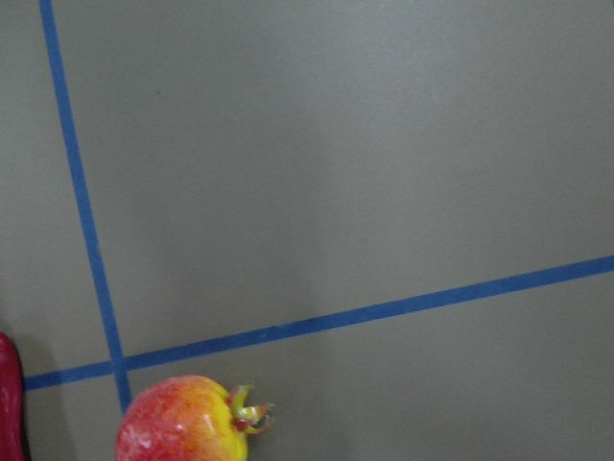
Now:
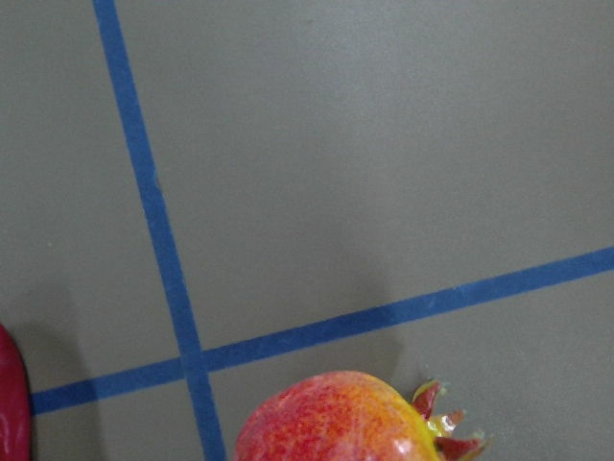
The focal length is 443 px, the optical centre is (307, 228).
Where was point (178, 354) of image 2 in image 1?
[109, 358]
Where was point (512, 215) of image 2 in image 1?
[318, 280]
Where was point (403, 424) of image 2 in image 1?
[204, 407]
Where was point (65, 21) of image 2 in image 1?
[49, 148]
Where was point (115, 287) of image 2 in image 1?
[74, 315]
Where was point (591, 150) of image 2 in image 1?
[371, 239]
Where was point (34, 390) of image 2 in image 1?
[25, 375]
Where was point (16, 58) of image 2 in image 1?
[20, 170]
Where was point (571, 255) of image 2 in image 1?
[354, 308]
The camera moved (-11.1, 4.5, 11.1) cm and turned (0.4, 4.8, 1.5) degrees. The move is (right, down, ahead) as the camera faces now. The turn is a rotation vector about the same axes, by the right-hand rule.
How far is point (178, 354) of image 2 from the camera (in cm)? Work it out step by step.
In image 1: (109, 358)
Lens distortion: small
Without the rotation = (109, 358) rotated by (-0.4, -4.8, -1.5) degrees = (66, 373)
Disparity in x = 66 − 178 = -112 px
Pixels from centre = 66 − 307 = -241 px
Depth = (focal length × move right − pixels from centre × move ahead) ÷ disparity = (443 × (-11.1) − (-241) × 11.1) ÷ (-112) = (-4917.3 − (-2675.1)) ÷ (-112) = -2242.2 ÷ (-112) = 20.0 cm
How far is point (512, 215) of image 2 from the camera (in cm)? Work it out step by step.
In image 1: (318, 280)
Lens distortion: small
Without the rotation = (318, 280) rotated by (-0.4, -4.8, -1.5) degrees = (282, 283)
Disparity in x = 282 − 512 = -230 px
Pixels from centre = 282 − 307 = -25 px
Depth = (focal length × move right − pixels from centre × move ahead) ÷ disparity = (443 × (-11.1) − (-25) × 11.1) ÷ (-230) = (-4917.3 − (-277.5)) ÷ (-230) = -4639.8 ÷ (-230) = 20.2 cm
